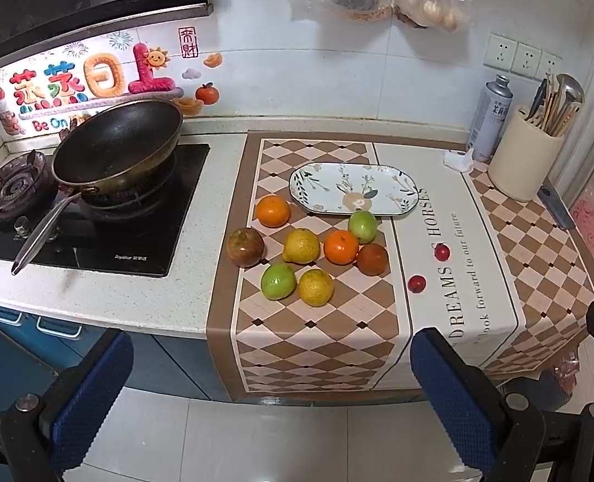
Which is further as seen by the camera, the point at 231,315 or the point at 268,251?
the point at 268,251

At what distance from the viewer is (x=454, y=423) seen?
8.2cm

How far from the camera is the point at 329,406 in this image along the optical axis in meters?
1.155

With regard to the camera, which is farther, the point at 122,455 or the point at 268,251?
the point at 122,455

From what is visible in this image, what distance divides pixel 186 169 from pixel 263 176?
7.64 inches

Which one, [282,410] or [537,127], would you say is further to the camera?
[282,410]

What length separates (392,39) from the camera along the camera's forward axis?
671 millimetres

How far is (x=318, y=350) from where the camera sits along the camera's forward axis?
0.546m

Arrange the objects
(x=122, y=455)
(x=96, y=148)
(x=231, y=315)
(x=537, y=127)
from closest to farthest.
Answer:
(x=231, y=315)
(x=537, y=127)
(x=96, y=148)
(x=122, y=455)

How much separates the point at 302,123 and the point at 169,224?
443 millimetres

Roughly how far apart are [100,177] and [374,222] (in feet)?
1.970

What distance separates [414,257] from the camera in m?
0.621

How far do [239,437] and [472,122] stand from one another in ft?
4.241

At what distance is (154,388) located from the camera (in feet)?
3.312

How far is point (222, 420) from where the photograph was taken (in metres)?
1.102

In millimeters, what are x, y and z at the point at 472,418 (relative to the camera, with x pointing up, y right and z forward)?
(-48, 49, 73)

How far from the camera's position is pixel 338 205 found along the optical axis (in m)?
0.692

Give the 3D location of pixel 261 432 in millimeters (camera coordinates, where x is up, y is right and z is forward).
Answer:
(-702, -117, 1084)

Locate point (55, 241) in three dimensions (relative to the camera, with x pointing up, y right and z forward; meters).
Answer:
(-0.004, -0.545, 0.619)

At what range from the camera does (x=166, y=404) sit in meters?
1.126

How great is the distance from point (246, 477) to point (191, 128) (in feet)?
3.841

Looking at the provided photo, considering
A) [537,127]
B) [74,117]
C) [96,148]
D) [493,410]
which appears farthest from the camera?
[74,117]

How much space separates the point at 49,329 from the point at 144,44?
719 millimetres
